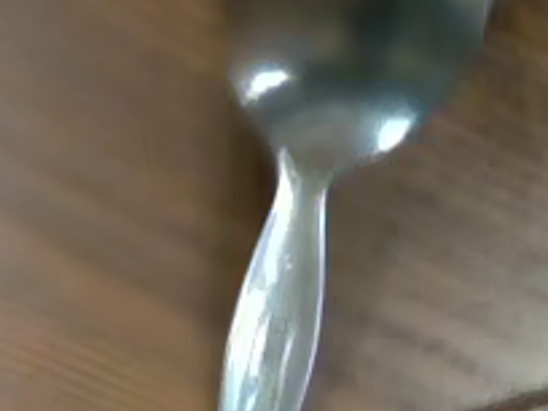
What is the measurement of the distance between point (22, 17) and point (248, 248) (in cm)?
4.2

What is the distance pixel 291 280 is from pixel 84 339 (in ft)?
0.111

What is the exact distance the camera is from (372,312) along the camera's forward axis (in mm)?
123

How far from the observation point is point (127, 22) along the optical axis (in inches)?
4.18

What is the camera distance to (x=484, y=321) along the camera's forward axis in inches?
4.75

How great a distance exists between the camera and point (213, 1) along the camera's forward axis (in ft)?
0.339

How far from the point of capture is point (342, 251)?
4.65 inches

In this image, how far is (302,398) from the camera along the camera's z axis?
0.132 m

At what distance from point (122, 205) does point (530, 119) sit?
0.055m

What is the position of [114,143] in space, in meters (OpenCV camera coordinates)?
(-0.021, -0.008, 0.115)

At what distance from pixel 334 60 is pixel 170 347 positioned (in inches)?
2.18

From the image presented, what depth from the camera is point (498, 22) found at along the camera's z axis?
0.327 ft

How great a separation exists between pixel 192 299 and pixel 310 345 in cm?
1.8

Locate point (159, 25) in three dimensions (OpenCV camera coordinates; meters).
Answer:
(-0.014, -0.022, 0.106)

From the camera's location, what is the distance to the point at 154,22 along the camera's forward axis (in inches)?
4.16

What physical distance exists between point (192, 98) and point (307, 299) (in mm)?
33

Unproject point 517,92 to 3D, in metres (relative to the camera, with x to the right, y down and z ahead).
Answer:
(0.029, -0.014, 0.103)

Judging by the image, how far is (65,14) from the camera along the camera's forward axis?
0.350 feet
